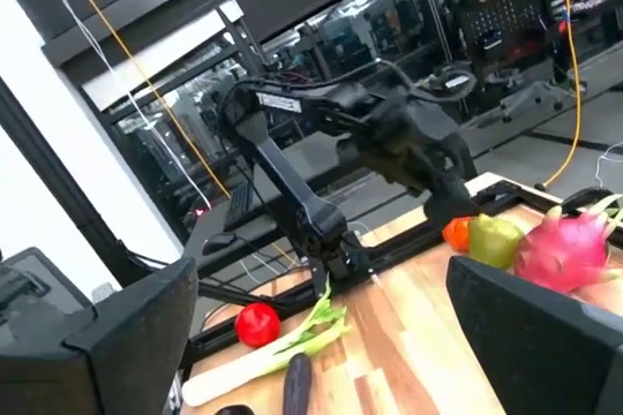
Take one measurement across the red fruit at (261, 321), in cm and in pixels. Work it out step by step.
Actual span ≈ 8.1 cm
Edge pixels: (237, 334), (277, 314)
Apparent span = √((277 - 237)² + (334 - 314)²) = 45 px
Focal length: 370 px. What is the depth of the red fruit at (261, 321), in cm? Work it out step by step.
Distance = focal length · actual span / apparent span = 370 · 8.1 / 45 = 66.6 cm
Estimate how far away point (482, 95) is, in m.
3.379
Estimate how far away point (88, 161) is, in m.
3.139
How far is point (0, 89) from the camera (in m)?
0.592
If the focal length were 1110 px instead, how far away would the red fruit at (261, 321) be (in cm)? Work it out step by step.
Distance = focal length · actual span / apparent span = 1110 · 8.1 / 45 = 199.8 cm
